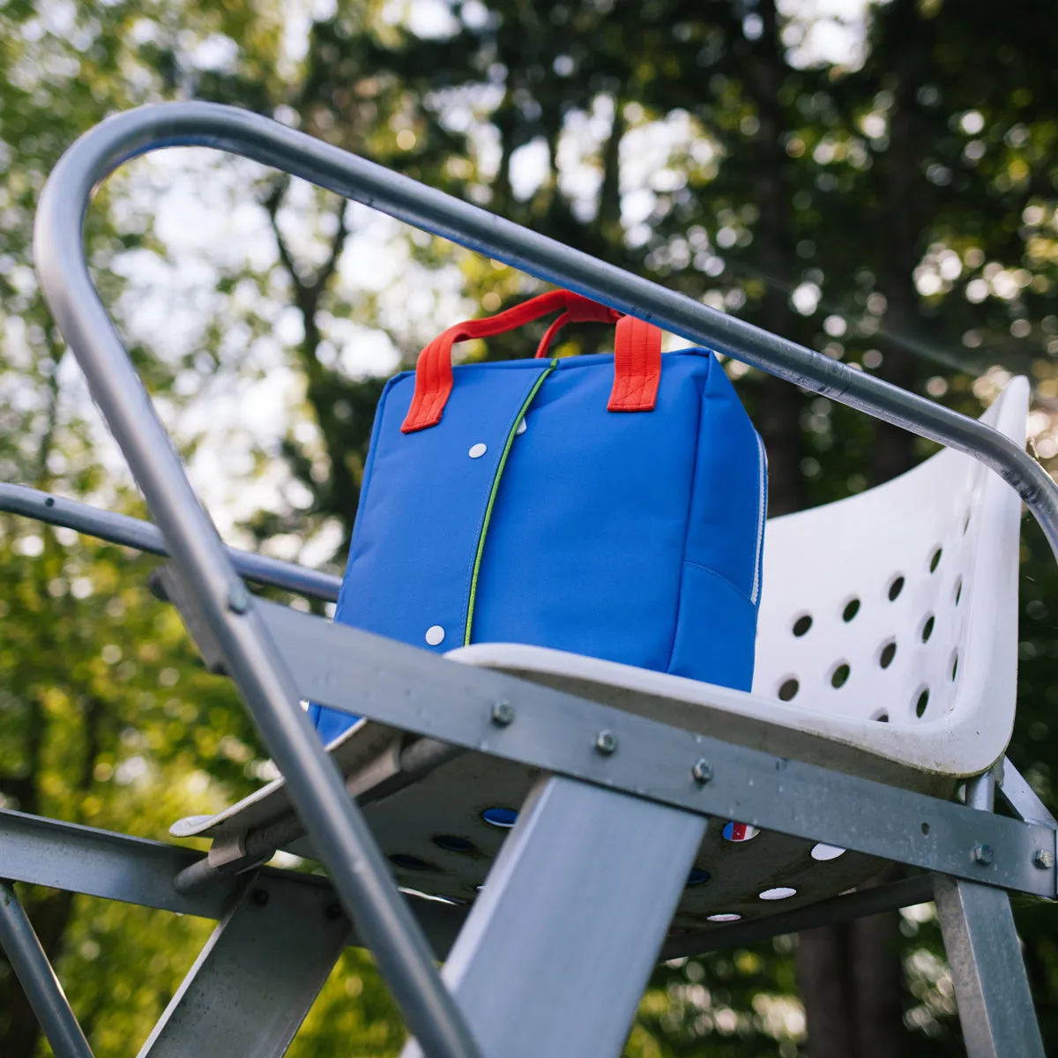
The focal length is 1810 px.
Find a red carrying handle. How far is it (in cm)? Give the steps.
Pixel: (575, 311)
Endpoints: (416, 368), (659, 343)
Size in pixels = sqrt((659 - 416)^2 + (368 - 343)^2) = 244 px
True size: about 17.4 cm
Distance = focal length * true size / size in pixels = 1810 * 17.4 / 244 = 129.1 cm
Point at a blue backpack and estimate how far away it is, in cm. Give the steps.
Pixel: (562, 503)
Endpoints: (361, 501), (765, 507)
Size in pixels = sqrt((765 - 361)^2 + (507 - 501)^2) = 404 px
True size: about 25.8 cm
Distance = focal length * true size / size in pixels = 1810 * 25.8 / 404 = 115.6 cm
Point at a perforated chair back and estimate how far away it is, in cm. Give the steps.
Pixel: (903, 598)
Endpoints: (830, 712), (1026, 385)
Size in pixels = sqrt((1026 - 830)^2 + (712 - 385)^2) = 381 px
True size: about 29.6 cm
Distance = focal length * true size / size in pixels = 1810 * 29.6 / 381 = 140.6 cm
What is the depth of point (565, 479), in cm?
115.9
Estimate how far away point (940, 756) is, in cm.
109.5
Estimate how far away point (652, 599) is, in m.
1.101
